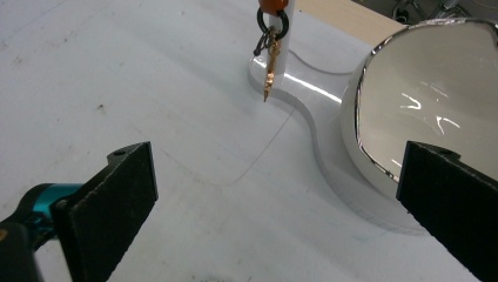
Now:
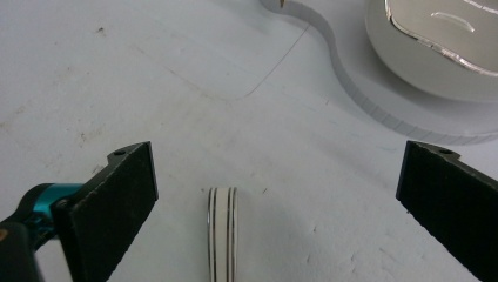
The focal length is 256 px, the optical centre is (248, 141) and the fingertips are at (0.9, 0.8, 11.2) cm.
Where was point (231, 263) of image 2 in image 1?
out of view
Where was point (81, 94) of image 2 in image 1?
[81, 175]
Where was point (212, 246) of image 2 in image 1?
out of view
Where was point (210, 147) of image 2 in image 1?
[201, 234]
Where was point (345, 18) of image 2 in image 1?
[326, 109]
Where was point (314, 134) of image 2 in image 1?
[295, 222]
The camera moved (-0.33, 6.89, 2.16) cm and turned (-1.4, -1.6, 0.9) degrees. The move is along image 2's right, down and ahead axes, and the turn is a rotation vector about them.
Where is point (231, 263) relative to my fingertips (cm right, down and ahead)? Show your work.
Same point in image 1: out of view, so can't triangulate
Depth ≈ 16.1 cm
Right of the camera = (x - centre x) * depth / focal length = (231 - 248) * 16.1 / 256 = -1.1 cm
Down from the camera = (y - centre y) * depth / focal length = (263 - 141) * 16.1 / 256 = 7.7 cm
From the fingertips = (right, down, depth) - fingertips = (-1.1, 7.7, 16.1) - (0.9, 0.8, 11.2) = (-2.0, 6.9, 4.9) cm
Is that point where the fingertips would close? no
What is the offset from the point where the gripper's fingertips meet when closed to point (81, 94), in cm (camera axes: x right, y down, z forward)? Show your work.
Same point in image 1: (81, 175)
Lens distortion: small
Without the rotation = (81, 175) rotated by (1.4, 1.6, -0.9) degrees = (92, 171)
Disparity in y = 171 - 94 = 77 px
Pixels from centre = 171 - 141 = 30 px
Depth = (focal length * move down - pixels from centre * move ahead) / disparity = (256 * 6.89 - 30 * 2.16) / 77 = (1763.84 - 64.8) / 77 = 1699.04 / 77 = 22.1 cm
Right of the camera = (x - centre x) * depth / focal length = (81 - 248) * 22.1 / 256 = -14.4 cm
Down from the camera = (y - centre y) * depth / focal length = (94 - 141) * 22.1 / 256 = -4.1 cm
From the fingertips = (right, down, depth) - fingertips = (-14.4, -4.1, 22.1) - (0.9, 0.8, 11.2) = (-15.3, -4.9, 10.9) cm
Is that point where the fingertips would close? no
